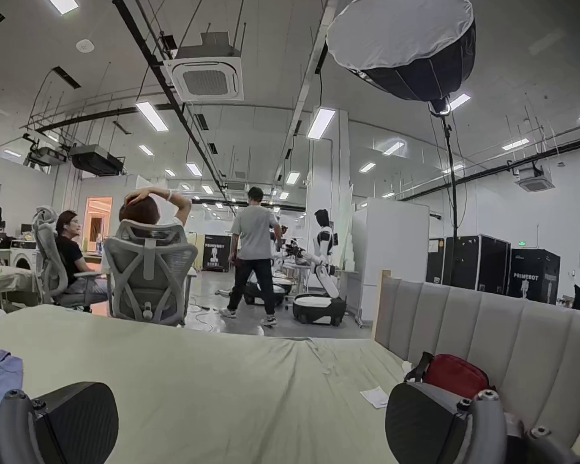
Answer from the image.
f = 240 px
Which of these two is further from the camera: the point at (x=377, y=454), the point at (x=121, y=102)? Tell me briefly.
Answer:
The point at (x=121, y=102) sits farther back.
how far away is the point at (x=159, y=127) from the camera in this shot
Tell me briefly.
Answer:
4.32 metres.
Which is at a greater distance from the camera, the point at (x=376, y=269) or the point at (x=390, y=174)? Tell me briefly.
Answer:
The point at (x=390, y=174), it's more distant.
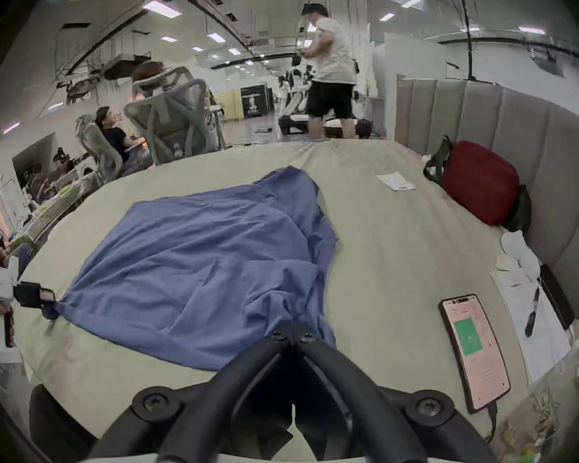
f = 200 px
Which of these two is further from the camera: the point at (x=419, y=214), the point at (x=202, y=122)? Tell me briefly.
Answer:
The point at (x=202, y=122) sits farther back.
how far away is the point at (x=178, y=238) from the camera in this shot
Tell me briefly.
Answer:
0.37 metres.
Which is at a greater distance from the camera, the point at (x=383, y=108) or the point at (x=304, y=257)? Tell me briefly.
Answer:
The point at (x=383, y=108), it's more distant.
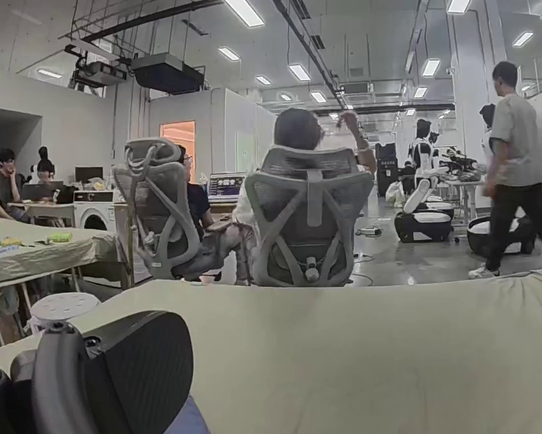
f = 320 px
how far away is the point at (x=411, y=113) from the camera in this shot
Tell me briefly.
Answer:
6.89 metres.
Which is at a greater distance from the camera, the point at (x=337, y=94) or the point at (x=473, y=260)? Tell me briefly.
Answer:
The point at (x=337, y=94), it's more distant.
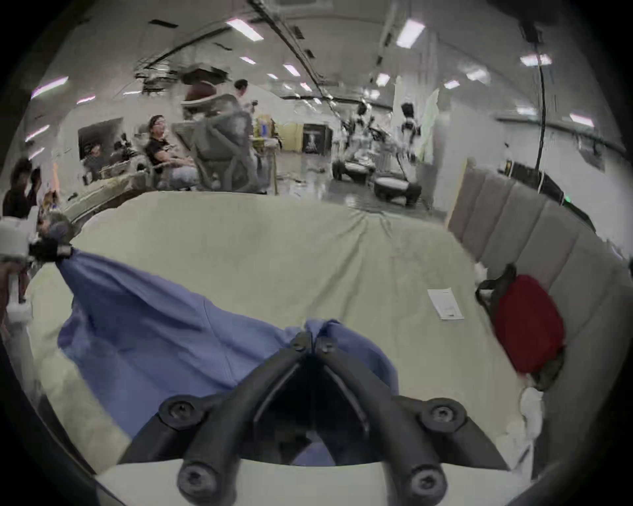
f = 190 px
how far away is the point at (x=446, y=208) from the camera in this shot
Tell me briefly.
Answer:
2.43 metres.
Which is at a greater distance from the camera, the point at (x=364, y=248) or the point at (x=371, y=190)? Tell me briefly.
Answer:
The point at (x=371, y=190), it's more distant.
